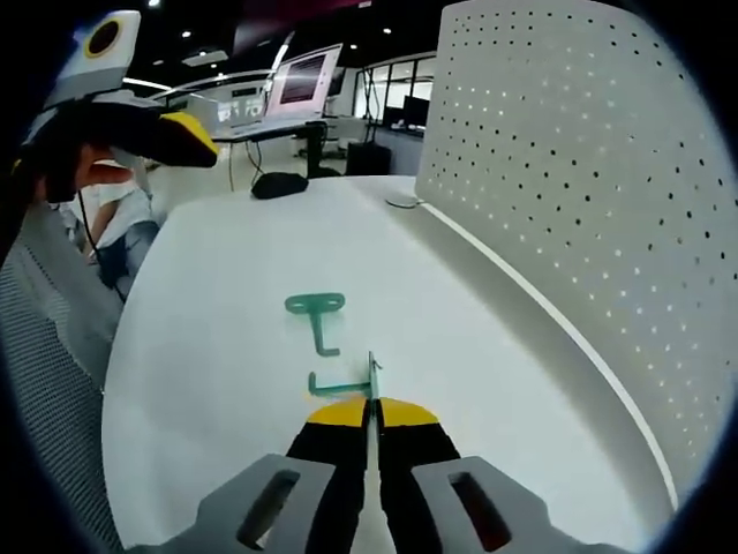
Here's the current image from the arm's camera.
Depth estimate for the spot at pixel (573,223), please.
It's roughly 16.9 centimeters from the lens.

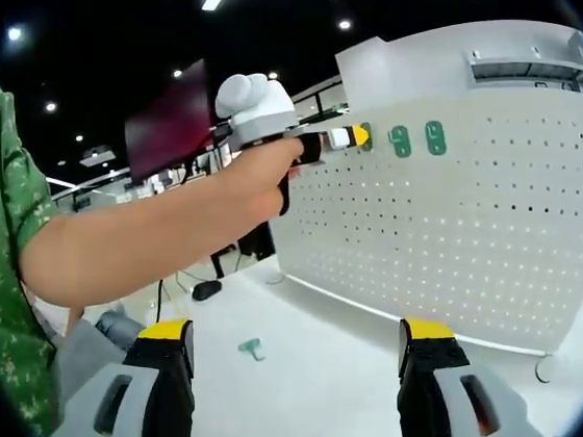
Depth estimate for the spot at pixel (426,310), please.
It's roughly 29.7 centimeters from the lens.

